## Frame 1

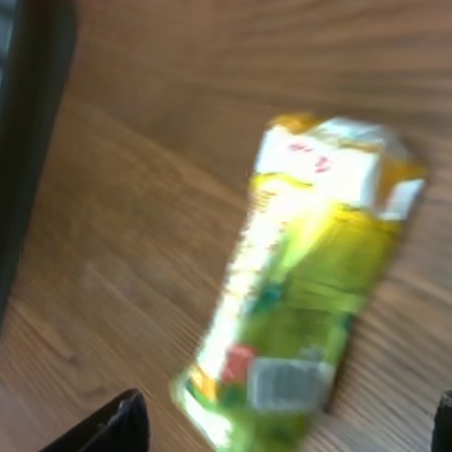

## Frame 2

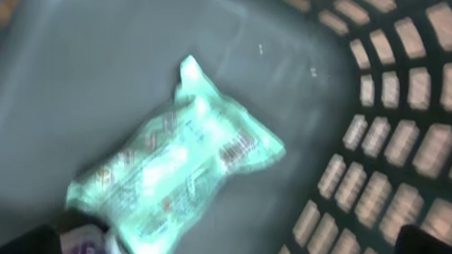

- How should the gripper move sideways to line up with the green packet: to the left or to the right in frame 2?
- Left
